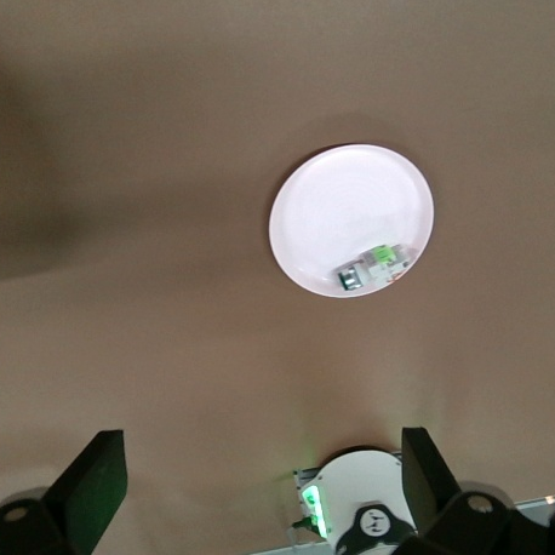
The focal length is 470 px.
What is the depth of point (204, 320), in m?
0.578
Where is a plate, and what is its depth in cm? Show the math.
Position in the image: (358, 198)
Endpoints: (270, 221), (432, 221)
Size in the image = 432 - 270 = 162 px
Real size: about 18.3 cm
Depth = focal length * real size / size in the image = 470 * 18.3 / 162 = 53.1 cm
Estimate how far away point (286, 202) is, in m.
0.510
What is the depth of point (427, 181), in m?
0.523
